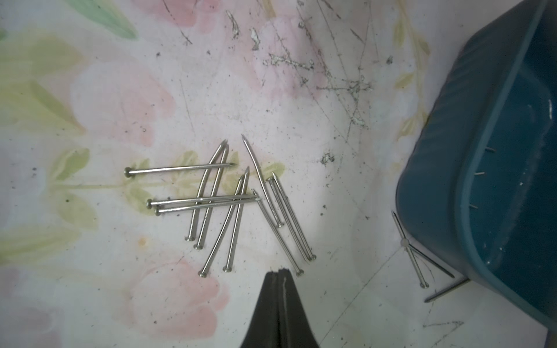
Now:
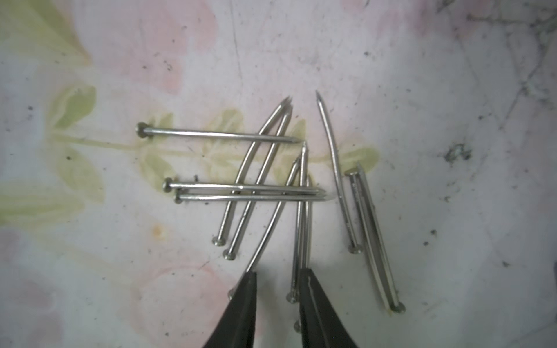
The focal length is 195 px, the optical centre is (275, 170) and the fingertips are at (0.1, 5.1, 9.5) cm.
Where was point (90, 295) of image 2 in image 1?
[87, 306]
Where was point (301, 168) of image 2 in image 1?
[239, 181]
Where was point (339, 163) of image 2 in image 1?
[262, 174]
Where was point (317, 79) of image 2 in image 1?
[241, 127]
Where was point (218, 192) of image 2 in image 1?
[185, 204]
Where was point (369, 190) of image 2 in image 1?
[282, 188]
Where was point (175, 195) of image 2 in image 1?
[155, 210]
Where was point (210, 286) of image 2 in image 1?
[186, 274]
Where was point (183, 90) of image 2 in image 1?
[155, 143]
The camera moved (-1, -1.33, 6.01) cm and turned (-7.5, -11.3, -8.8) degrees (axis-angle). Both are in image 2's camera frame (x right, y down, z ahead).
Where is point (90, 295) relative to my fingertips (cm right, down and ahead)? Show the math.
In image 1: (87, 306)
Lens distortion: small
Corrected for the turn = (87, 306) rotated by (7.5, 11.3, 8.8) degrees = (146, 234)
Shift in y = 234 - 295 = -61 px
Pixels from centre = 234 - 170 = 64 px
Depth = (focal length * move down - pixels from centre * move ahead) / shift = (195 * (-1.33) - 64 * 6.01) / (-61) = (-259.35 - 384.64) / (-61) = -643.99 / (-61) = 10.6 cm
Right of the camera ≈ -10.1 cm
Down from the camera ≈ 6.4 cm
Offset = (right, down, depth) - fingertips = (-10.1, 6.4, 10.6) - (0.1, 5.1, 9.5) = (-10.2, 1.3, 1.1) cm
Between the fingers? no
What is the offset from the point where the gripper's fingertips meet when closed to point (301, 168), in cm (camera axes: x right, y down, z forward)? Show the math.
In image 1: (239, 181)
Lens distortion: small
Corrected for the turn = (239, 181) rotated by (7.5, 11.3, 8.8) degrees = (278, 153)
Shift in x = 278 - 301 = -23 px
Pixels from centre = 278 - 275 = 3 px
Depth = (focal length * move right - pixels from centre * move ahead) / shift = (195 * (-1) - 3 * 6.01) / (-23) = (-195 - 18.03) / (-23) = -213.03 / (-23) = 9.3 cm
Right of the camera = (x - centre x) * depth / focal length = (301 - 275) * 9.3 / 195 = 1.2 cm
Down from the camera = (y - centre y) * depth / focal length = (168 - 170) * 9.3 / 195 = -0.1 cm
Offset = (right, down, depth) - fingertips = (1.2, -0.1, 9.3) - (0.1, 5.1, 9.5) = (1.1, -5.2, -0.2) cm
Between the fingers? no
